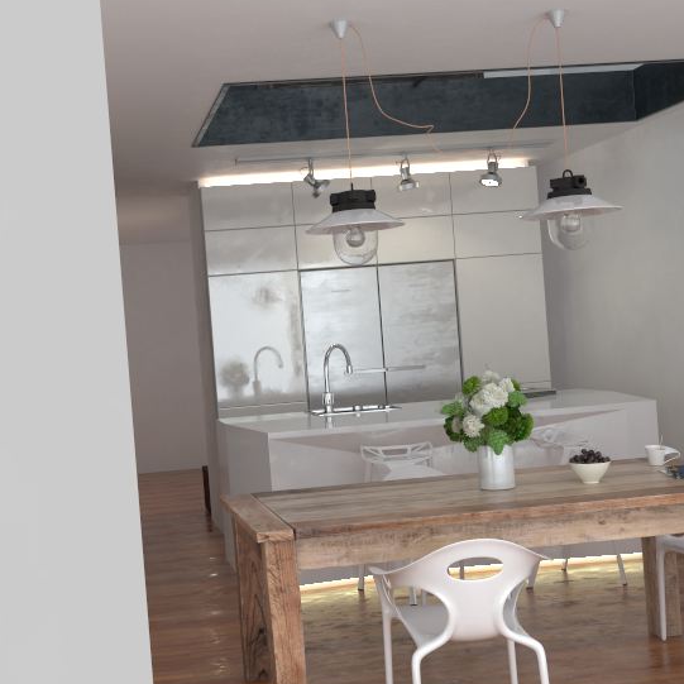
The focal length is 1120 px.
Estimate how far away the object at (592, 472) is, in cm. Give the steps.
Edges: (570, 466), (610, 464)
Physical size ≈ 14.6 cm
Size in pixels = √((610 − 570)² + (466 − 464)²) = 40 px
Distance from the camera = focal length × physical size ÷ size in pixels = 1120 × 14.6 ÷ 40 = 408.8 cm
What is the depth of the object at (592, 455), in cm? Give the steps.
Edges: (568, 460), (610, 460)
Physical size ≈ 15.6 cm
Size in pixels = 610 − 568 = 42 px
Distance from the camera = focal length × physical size ÷ size in pixels = 1120 × 15.6 ÷ 42 = 416.0 cm
